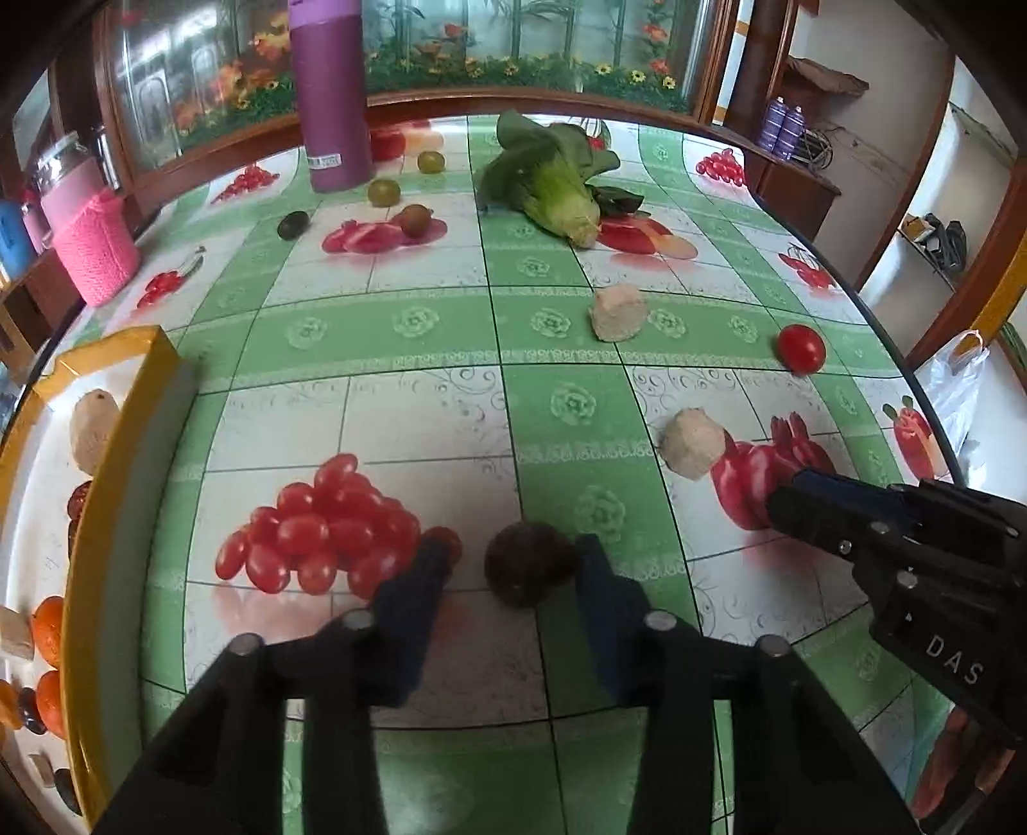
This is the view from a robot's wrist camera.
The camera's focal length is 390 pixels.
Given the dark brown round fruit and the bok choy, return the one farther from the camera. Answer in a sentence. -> Seen from the camera, of the dark brown round fruit and the bok choy the further one is the bok choy.
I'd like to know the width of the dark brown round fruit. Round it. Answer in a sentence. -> Width-wise, the dark brown round fruit comes in at 0.03 m.
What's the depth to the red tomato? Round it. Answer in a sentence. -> In this image, the depth of the red tomato is roughly 0.18 m.
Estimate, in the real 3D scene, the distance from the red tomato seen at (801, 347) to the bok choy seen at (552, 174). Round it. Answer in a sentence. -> The actual distance between the red tomato and the bok choy is close to 0.19 m.
